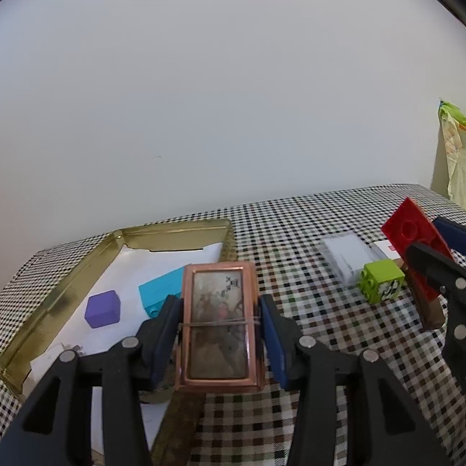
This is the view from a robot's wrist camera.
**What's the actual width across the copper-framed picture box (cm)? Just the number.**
3.6

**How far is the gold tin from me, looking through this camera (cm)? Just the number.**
32.0

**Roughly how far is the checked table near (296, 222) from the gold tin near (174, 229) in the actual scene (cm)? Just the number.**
20.5

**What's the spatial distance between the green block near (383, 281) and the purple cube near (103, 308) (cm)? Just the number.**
28.9

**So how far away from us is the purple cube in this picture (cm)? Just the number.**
21.6

